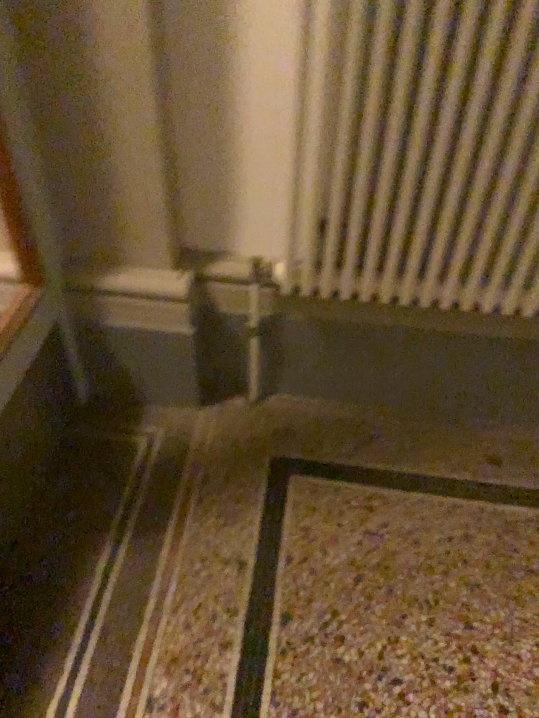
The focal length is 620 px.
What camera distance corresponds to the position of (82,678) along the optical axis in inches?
48.6

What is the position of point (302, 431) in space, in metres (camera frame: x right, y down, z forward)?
(0.09, 0.20, 1.72)

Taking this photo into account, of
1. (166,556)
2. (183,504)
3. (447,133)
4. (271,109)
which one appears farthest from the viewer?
(183,504)

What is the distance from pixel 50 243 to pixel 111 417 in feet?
1.75

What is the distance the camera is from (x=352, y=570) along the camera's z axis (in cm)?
142

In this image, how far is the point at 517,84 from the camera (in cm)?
111

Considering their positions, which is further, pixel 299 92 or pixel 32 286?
pixel 32 286

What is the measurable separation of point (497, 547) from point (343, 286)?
71 cm

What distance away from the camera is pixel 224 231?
4.97ft

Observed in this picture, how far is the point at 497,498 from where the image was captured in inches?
61.8

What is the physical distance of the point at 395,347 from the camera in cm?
165

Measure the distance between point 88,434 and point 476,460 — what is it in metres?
1.04

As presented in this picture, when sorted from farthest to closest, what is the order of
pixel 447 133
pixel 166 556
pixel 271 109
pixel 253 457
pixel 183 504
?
pixel 253 457
pixel 183 504
pixel 166 556
pixel 271 109
pixel 447 133

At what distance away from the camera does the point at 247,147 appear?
1.37 metres

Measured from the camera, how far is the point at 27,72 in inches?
47.5

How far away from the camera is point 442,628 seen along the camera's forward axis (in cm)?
134

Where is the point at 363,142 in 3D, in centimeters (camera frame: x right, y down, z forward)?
(19, -44, 124)

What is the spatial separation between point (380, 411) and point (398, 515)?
326mm

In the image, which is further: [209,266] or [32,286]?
[209,266]

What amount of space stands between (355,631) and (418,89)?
3.58 ft

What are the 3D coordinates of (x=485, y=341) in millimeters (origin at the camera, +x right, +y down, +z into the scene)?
(549, -44, 1587)

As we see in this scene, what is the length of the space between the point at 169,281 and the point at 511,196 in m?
0.78

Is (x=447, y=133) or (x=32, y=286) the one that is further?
(x=32, y=286)
